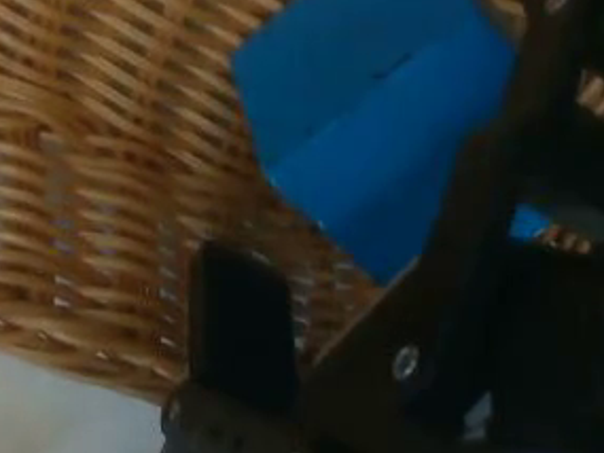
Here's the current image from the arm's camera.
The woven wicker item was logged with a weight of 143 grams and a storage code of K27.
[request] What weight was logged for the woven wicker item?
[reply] The woven wicker item was logged at 143 grams.
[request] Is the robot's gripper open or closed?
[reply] It looks open.
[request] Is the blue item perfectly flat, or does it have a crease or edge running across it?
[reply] It has a crease or edge running across it, dividing a darker side from a brighter one.
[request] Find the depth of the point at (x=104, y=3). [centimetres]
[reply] I'd estimate 27.2 centimeters.
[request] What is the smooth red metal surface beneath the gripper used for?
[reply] There is no smooth red metal surface there; the surface beneath the gripper is brown woven wicker.
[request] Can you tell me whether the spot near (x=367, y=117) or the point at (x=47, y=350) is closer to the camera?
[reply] The spot near (x=367, y=117), I think.
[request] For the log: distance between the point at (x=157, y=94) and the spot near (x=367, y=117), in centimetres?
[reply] Around 7.9 centimeters, point to point.
